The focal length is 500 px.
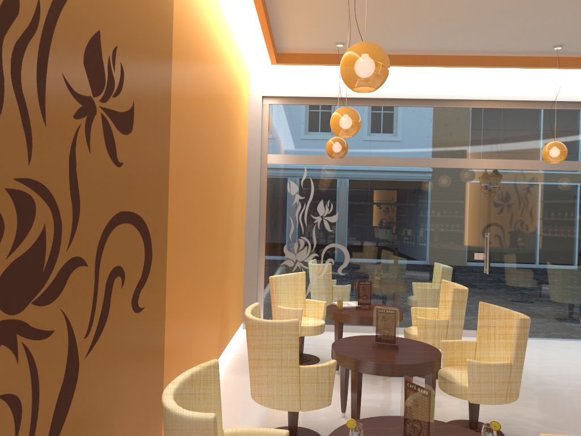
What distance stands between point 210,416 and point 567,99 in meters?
7.41

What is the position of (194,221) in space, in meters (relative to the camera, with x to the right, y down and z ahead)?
(-0.82, 0.03, 4.31)

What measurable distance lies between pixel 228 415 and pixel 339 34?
457cm

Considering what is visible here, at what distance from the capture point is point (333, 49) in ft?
22.4

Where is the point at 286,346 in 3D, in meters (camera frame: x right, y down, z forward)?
(-0.03, 0.89, 3.50)

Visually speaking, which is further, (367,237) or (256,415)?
(367,237)

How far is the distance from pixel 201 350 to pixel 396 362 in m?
1.92

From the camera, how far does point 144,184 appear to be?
3.02 m

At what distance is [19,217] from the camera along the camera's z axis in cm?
175

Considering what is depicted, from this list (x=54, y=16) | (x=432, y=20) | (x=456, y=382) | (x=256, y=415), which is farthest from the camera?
(x=432, y=20)

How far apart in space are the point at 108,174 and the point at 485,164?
20.6 feet

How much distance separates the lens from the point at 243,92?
6937 mm

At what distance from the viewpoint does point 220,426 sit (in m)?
2.43

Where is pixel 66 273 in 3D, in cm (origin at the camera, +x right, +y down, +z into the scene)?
(-93, 23, 209)

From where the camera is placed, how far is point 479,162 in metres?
7.45

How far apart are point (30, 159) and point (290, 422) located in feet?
9.41

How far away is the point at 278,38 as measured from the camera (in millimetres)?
6487

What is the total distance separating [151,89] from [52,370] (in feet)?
5.82

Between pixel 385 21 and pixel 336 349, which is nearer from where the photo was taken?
pixel 336 349

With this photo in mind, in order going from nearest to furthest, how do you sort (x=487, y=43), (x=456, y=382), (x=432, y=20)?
(x=456, y=382)
(x=432, y=20)
(x=487, y=43)

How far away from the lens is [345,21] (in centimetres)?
584

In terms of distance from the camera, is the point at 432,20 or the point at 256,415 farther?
the point at 432,20

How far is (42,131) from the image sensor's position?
1875 millimetres
